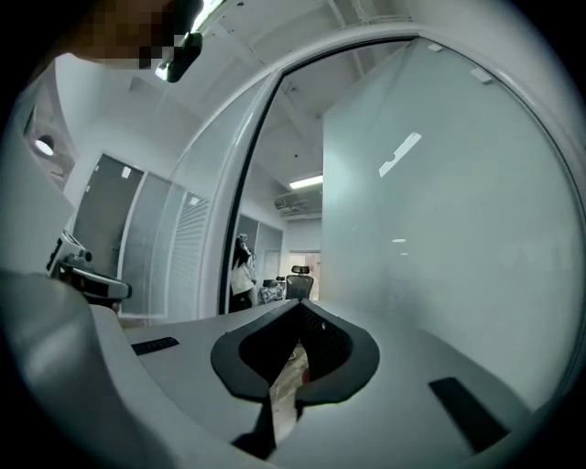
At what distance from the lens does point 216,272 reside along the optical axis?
0.321 m

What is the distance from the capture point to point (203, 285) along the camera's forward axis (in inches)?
11.78

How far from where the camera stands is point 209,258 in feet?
1.047

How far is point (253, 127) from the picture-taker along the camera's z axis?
1.541 ft

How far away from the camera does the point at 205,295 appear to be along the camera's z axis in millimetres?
296

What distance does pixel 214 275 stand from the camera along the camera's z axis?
31.8 centimetres

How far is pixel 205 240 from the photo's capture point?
333mm

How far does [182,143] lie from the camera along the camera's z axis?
181.1 cm

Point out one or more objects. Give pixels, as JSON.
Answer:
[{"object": "glass", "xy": [440, 229]}, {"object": "standing person", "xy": [239, 267]}]
